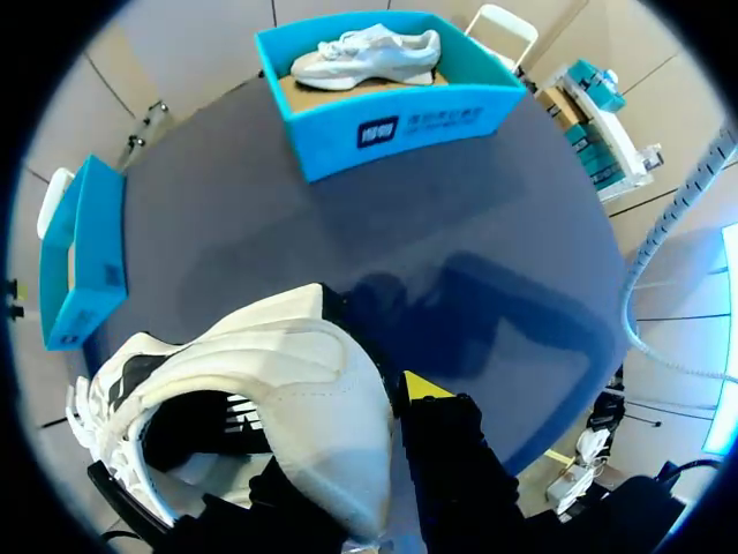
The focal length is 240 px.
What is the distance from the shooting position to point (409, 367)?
0.317m

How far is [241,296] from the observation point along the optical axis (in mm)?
293

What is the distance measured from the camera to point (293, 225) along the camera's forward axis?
31.4 cm

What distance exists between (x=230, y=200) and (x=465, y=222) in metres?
0.367

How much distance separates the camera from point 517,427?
1.085ft

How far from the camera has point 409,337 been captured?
32.1 centimetres

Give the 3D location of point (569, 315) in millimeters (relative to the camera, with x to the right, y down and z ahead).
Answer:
(355, 61, 369)

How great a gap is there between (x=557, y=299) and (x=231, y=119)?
0.702 m

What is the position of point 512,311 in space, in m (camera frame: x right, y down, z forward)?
(0.203, 0.043, 0.349)

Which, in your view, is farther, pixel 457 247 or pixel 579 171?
pixel 579 171

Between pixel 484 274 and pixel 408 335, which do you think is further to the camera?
pixel 484 274

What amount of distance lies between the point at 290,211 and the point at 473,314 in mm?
303

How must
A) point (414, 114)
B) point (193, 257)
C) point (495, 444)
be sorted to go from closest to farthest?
1. point (414, 114)
2. point (193, 257)
3. point (495, 444)

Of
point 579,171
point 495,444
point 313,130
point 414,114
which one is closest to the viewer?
point 313,130

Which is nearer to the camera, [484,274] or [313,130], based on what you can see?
[313,130]

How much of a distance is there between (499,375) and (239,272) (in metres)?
0.420

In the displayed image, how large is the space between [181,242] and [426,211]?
393 millimetres

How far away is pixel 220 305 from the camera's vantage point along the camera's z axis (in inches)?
11.29

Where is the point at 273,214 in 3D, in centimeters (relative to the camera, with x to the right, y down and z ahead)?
(-15.9, -10.0, 31.1)

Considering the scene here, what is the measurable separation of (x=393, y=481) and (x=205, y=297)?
405 millimetres

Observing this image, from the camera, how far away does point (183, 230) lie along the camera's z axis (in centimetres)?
28.5

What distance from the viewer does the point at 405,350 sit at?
1.045 ft

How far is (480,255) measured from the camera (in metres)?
0.350
